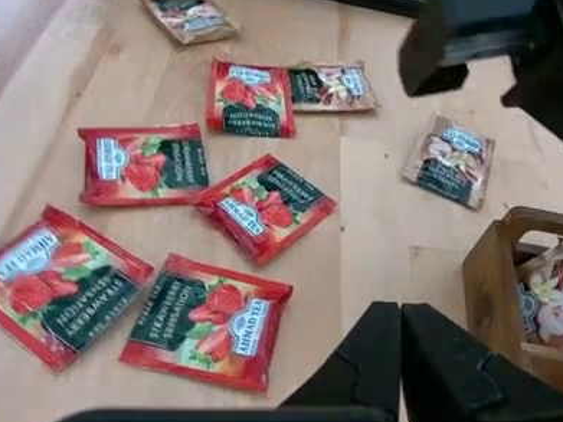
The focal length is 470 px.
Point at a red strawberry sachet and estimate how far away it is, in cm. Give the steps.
Position in the image: (53, 285)
Endpoints: (8, 331), (90, 230)
Span in the image = sqrt((90 - 8)**2 + (331 - 230)**2) = 130 px
Real span ~ 6.3 cm
Depth = focal length * real span / span in the image = 470 * 6.3 / 130 = 22.8 cm
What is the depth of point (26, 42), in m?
0.34
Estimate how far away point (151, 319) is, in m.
0.24
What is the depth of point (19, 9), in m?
0.36
